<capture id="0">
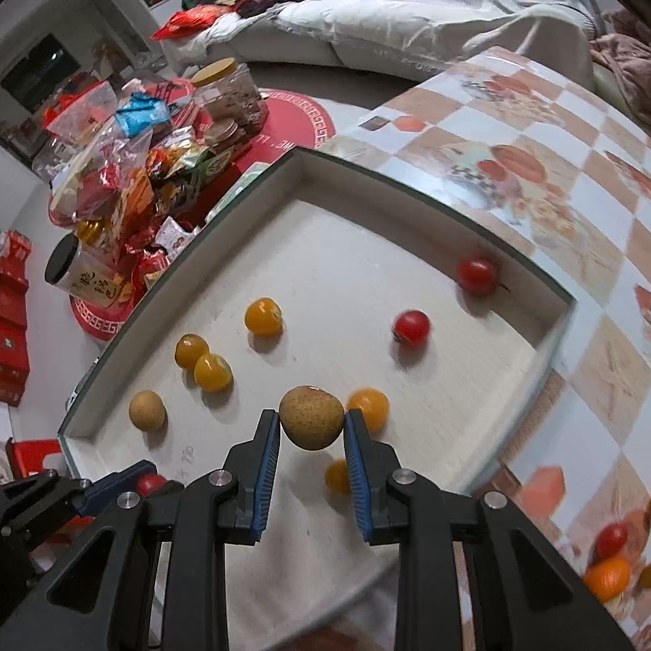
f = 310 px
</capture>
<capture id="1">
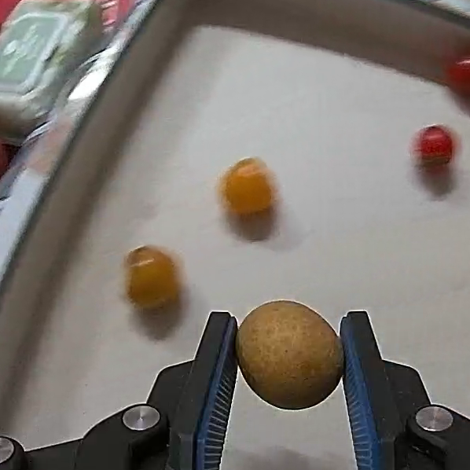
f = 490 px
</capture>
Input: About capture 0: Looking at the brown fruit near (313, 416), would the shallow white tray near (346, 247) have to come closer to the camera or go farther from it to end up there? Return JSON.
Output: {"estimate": "closer"}
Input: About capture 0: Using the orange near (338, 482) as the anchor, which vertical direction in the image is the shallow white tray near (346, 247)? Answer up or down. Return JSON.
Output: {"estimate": "up"}
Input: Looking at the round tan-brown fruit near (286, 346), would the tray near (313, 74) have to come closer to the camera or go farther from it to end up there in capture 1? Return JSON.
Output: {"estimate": "closer"}
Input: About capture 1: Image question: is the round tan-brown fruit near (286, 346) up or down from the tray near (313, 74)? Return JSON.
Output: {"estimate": "down"}
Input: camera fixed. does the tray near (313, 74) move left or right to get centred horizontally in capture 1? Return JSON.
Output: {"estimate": "left"}
